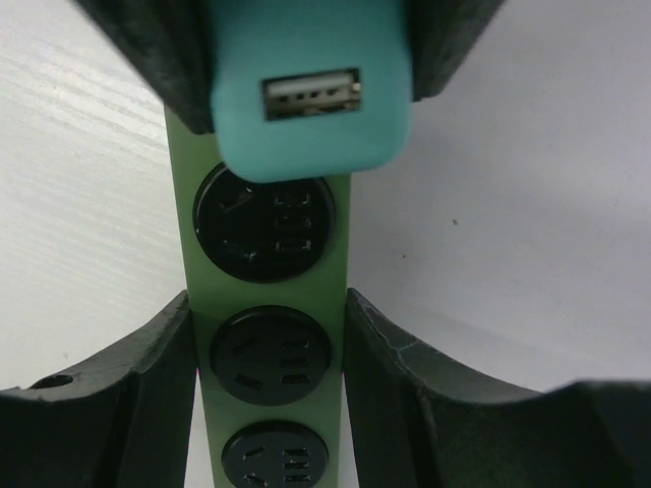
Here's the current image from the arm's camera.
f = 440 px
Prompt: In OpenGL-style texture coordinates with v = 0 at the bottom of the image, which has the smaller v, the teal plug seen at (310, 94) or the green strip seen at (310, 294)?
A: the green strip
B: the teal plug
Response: A

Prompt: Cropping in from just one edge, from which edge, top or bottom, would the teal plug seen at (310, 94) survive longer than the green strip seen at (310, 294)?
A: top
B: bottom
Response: B

